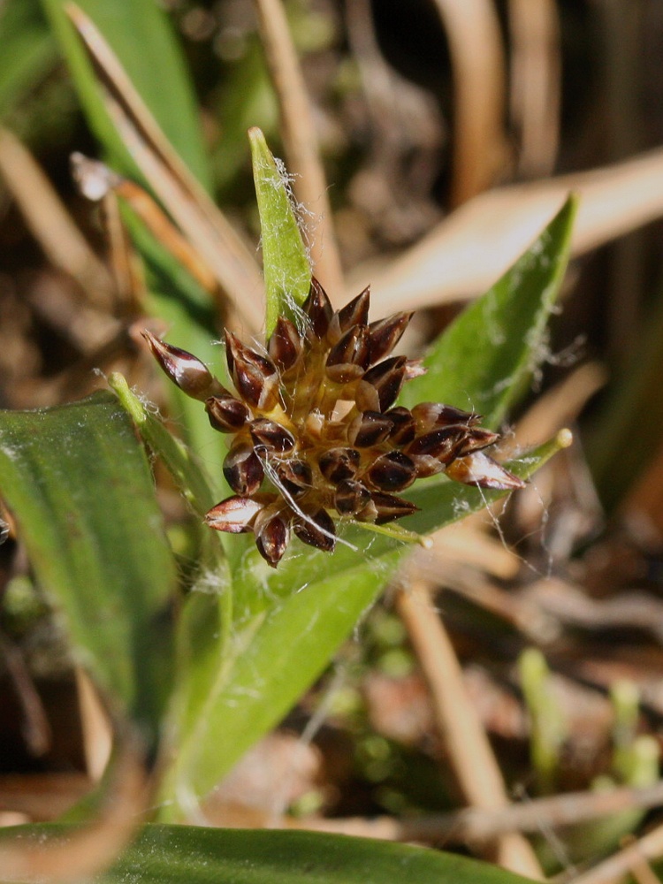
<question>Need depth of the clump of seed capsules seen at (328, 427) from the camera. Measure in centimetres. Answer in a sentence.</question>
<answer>Along the camera's viewing axis, the clump of seed capsules seen at (328, 427) is 5.6 cm out.</answer>
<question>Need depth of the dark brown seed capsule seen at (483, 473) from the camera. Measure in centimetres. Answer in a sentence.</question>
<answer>Along the camera's viewing axis, the dark brown seed capsule seen at (483, 473) is 5.6 cm out.</answer>
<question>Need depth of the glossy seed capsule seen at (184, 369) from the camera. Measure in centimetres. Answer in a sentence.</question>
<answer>Along the camera's viewing axis, the glossy seed capsule seen at (184, 369) is 5.5 cm out.</answer>
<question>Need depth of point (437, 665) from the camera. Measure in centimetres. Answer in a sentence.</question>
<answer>Along the camera's viewing axis, point (437, 665) is 8.4 cm out.</answer>
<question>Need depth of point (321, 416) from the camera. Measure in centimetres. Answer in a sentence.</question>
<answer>Along the camera's viewing axis, point (321, 416) is 5.6 cm out.</answer>
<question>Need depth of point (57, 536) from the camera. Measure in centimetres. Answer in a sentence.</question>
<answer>Along the camera's viewing axis, point (57, 536) is 5.4 cm out.</answer>
